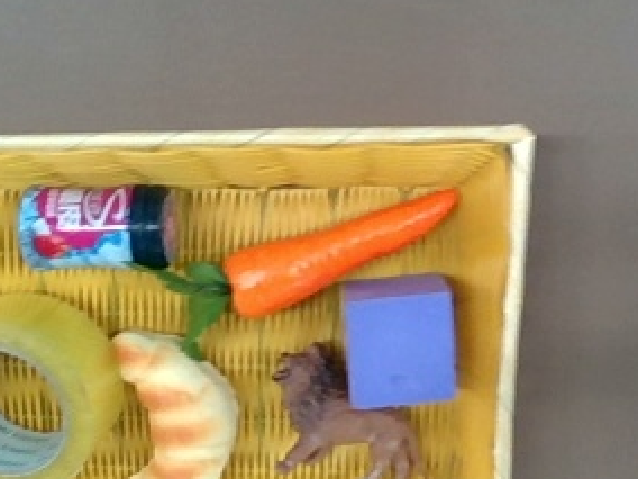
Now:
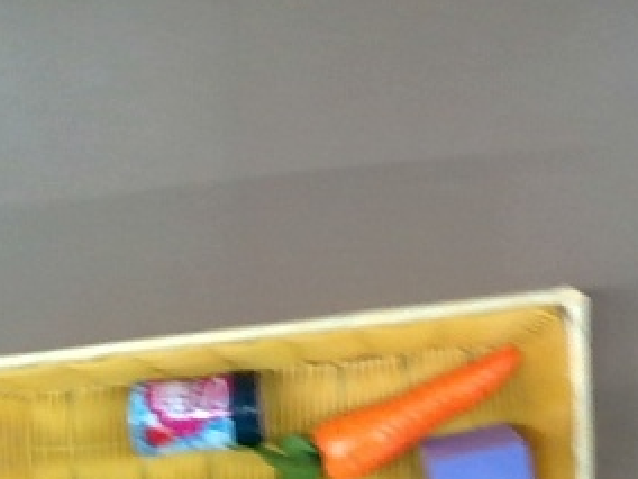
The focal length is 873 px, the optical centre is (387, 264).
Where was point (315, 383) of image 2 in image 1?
[233, 209]
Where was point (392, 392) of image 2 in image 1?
[315, 227]
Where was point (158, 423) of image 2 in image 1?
[49, 232]
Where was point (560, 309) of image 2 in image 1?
[504, 148]
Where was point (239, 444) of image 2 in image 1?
[138, 263]
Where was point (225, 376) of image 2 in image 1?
[129, 188]
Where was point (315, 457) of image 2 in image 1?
[224, 288]
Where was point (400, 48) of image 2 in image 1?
out of view
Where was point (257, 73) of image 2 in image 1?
out of view
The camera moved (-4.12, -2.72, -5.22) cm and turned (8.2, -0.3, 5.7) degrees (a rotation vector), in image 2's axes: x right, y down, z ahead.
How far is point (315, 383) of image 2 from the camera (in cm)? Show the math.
Match in image 1: (233, 209)
Lens distortion: small
Corrected for the turn = (233, 209) rotated by (-8.2, 0.3, -5.7) degrees = (239, 349)
Disparity in x = 239 - 315 = -76 px
Pixels from centre = 239 - 387 = -148 px
Depth = (focal length × move right - pixels from centre × move ahead) / disparity = (873 × (-4.12) - (-148) × (-5.22)) / (-76) = (-3596.76 - 772.56) / (-76) = -4369.32 / (-76) = 57.5 cm
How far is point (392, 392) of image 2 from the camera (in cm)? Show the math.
Match in image 1: (315, 227)
Lens distortion: small
Corrected for the turn = (315, 227) rotated by (-8.2, 0.3, -5.7) degrees = (322, 359)
Disparity in x = 322 - 392 = -70 px
Pixels from centre = 322 - 387 = -65 px
Depth = (focal length × move right - pixels from centre × move ahead) / disparity = (873 × (-4.12) - (-65) × (-5.22)) / (-70) = (-3596.76 - 339.3) / (-70) = -3936.06 / (-70) = 56.2 cm
